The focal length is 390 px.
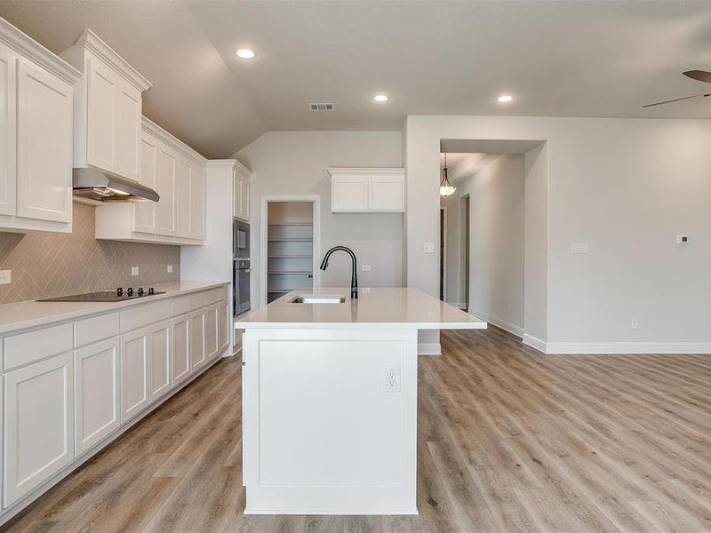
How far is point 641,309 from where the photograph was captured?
16.0 ft

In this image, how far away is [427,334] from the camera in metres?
4.80

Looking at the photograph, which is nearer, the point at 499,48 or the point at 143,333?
the point at 143,333

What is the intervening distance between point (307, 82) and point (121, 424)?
10.9ft

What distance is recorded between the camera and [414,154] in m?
4.78

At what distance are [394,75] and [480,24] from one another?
99 cm

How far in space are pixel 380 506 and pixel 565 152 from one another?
183 inches

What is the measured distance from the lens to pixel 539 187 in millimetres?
5005

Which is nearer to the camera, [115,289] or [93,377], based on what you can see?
[93,377]

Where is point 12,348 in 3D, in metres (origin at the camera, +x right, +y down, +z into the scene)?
(-1.47, 0.35, 1.64)

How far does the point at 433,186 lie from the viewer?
15.7 ft

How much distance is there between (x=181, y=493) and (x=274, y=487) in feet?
1.71

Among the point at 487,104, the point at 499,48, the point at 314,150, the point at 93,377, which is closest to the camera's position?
the point at 93,377

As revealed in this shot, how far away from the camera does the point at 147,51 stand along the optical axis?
2.88 m

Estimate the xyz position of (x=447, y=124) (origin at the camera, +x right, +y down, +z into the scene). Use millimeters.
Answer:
(1121, -1735, 4796)

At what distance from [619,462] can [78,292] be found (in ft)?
12.3

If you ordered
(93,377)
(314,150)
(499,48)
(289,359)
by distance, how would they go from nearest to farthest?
1. (289,359)
2. (93,377)
3. (499,48)
4. (314,150)

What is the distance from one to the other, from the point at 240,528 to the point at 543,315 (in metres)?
4.32

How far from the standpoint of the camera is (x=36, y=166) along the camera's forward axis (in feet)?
6.66

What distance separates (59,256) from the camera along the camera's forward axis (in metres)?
2.68

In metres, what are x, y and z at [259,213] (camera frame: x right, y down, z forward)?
(-1.35, -0.74, 5.42)

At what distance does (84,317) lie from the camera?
2094 millimetres

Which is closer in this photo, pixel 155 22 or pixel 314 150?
pixel 155 22
